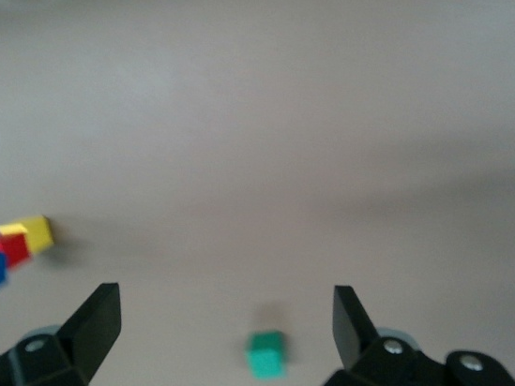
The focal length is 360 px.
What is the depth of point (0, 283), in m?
0.517
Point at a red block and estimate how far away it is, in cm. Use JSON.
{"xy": [13, 245], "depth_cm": 55.0}
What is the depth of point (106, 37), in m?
0.551
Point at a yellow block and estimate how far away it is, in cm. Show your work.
Pixel: (37, 229)
Edge pixels: (20, 219), (30, 252)
Size in pixels = √((30 - 20)² + (252 - 219)²) = 34 px
Actual size ≈ 5.8 cm
Distance from the camera = focal length × actual size / size in pixels = 360 × 5.8 / 34 = 61.4 cm
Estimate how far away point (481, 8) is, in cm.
47.7
